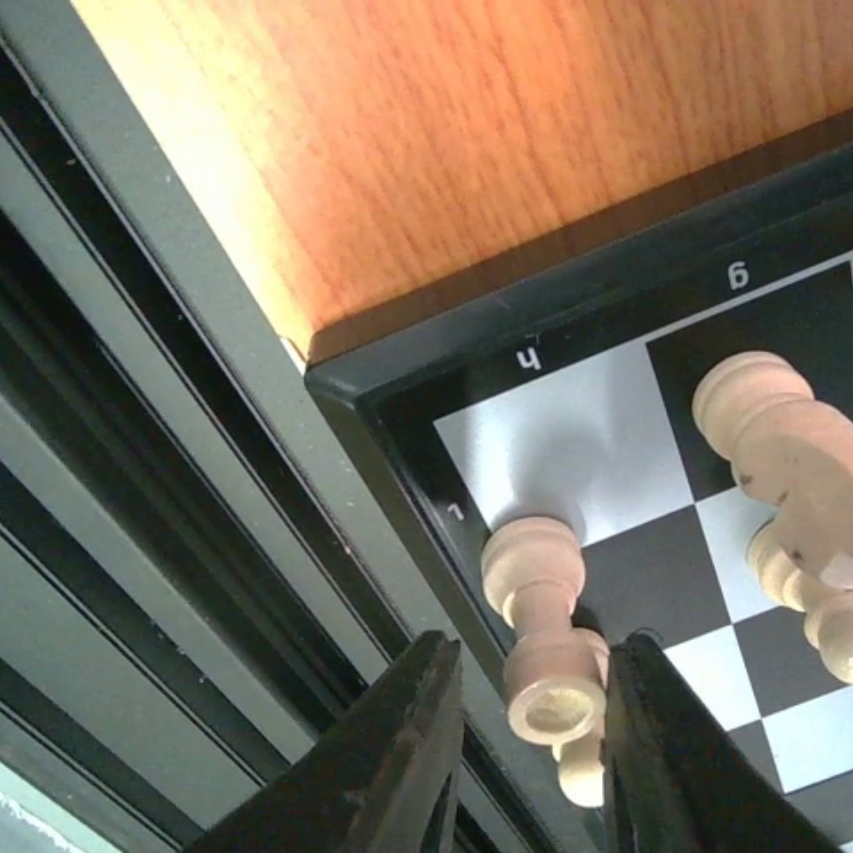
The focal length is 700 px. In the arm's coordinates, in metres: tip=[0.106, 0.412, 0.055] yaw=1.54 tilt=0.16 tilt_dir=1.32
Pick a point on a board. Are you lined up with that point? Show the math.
Board: at (550, 409)
Spot straight below the gripper: (539, 672)
Error right in the picture ≈ 0.005 m
Error up in the picture ≈ 0.028 m
Picture right, in the arm's axes = (cos(yaw), sin(yaw)) = (cos(1.54), sin(1.54)) = (0.031, 1.000)
Picture up, in the arm's axes = (-sin(yaw), cos(yaw)) = (-1.000, 0.031)
Move = error right × picture right + error up × picture up = 0.005 × (0.031, 1.000) + 0.028 × (-1.000, 0.031) = (-0.028, 0.006) m
New position = tip + move = (0.106, 0.412) + (-0.028, 0.006) = (0.078, 0.418) m
Distance to move = √((-0.028)² + 0.006²) = 0.029 m
Lined up (within 0.02 m)? 0.029 ≥ 0.02, so no
